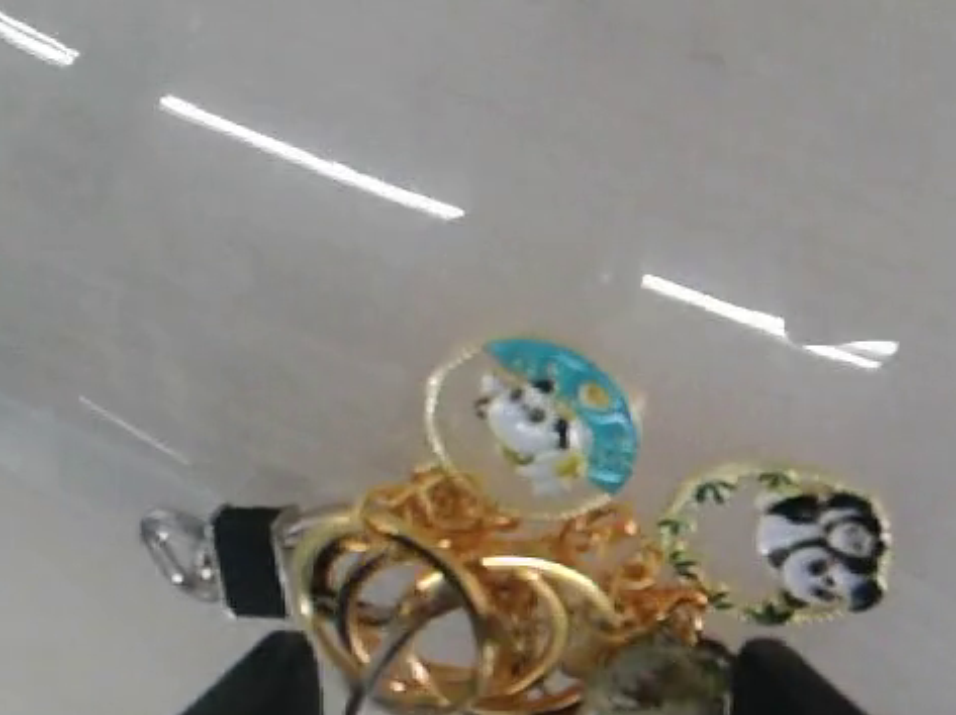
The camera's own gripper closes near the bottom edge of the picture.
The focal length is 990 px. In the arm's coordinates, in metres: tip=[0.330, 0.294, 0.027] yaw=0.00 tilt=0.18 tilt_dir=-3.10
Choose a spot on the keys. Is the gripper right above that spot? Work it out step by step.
Keys: pixel (506, 586)
Spot straight below the gripper: (536, 707)
Error right in the picture ≈ -0.005 m
Error up in the picture ≈ 0.012 m
Picture right, in the arm's axes = (cos(yaw), sin(yaw)) = (cos(0.00), sin(0.00)) = (1.000, 0.000)
Picture up, in the arm's axes = (-sin(yaw), cos(yaw)) = (0.000, 1.000)
Move = error right * picture right + error up * picture up = -0.005 * (1.000, 0.000) + 0.012 * (0.000, 1.000) = (-0.005, 0.012) m
New position = tip + move = (0.330, 0.294) + (-0.005, 0.012) = (0.325, 0.306) m
Distance to move = sqrt((-0.005)^2 + 0.012^2) = 0.013 m
Lined up (within 0.02 m)? 0.013 < 0.02, so yes
